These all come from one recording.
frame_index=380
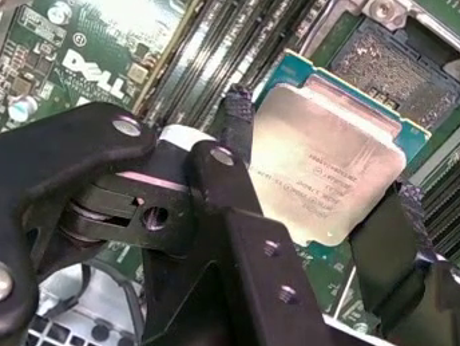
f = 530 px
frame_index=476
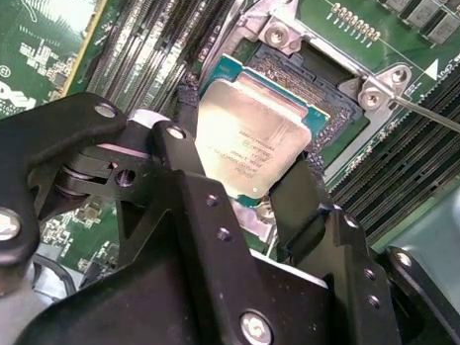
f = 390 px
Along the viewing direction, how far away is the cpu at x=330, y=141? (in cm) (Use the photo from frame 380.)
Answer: 14.0
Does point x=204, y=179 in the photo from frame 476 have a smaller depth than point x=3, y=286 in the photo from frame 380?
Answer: no
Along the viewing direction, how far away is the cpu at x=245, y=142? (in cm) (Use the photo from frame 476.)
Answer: 14.6
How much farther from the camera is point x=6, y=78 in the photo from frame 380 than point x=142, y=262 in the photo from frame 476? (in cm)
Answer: 15.5
